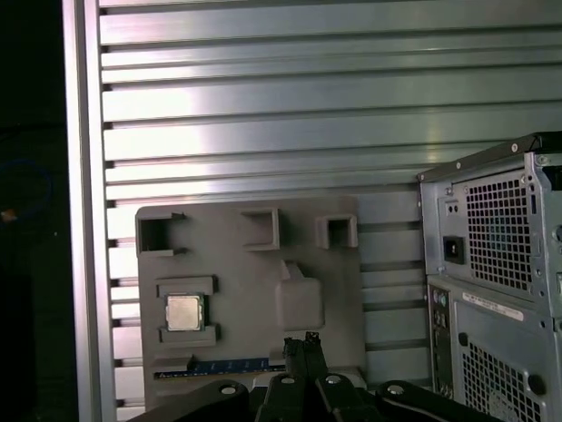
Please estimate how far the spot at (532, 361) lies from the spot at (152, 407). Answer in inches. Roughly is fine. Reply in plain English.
I'd say 13 inches.
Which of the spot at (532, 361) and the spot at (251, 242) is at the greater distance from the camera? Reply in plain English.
That would be the spot at (251, 242).
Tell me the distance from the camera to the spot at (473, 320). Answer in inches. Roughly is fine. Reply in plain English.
Roughly 11 inches from the viewpoint.
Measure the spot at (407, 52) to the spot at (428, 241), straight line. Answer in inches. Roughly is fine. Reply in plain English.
I get 8 inches.
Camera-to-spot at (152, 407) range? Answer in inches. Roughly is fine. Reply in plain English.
Approximately 13 inches.
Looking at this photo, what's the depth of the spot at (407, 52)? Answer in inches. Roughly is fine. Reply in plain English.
Approximately 15 inches.
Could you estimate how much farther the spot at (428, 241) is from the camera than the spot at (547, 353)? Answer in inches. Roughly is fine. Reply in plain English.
Just about 6 inches.
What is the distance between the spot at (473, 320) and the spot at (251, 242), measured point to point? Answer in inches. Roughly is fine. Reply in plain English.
8 inches
